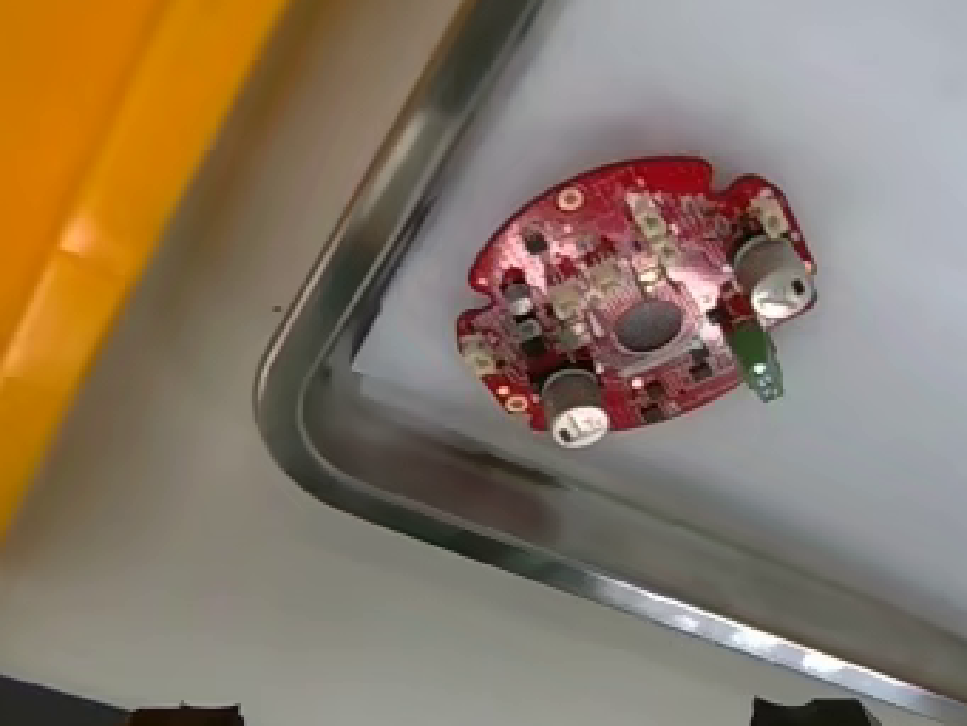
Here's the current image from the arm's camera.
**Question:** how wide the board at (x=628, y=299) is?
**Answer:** 9 cm

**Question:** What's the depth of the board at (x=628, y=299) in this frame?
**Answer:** 29 cm

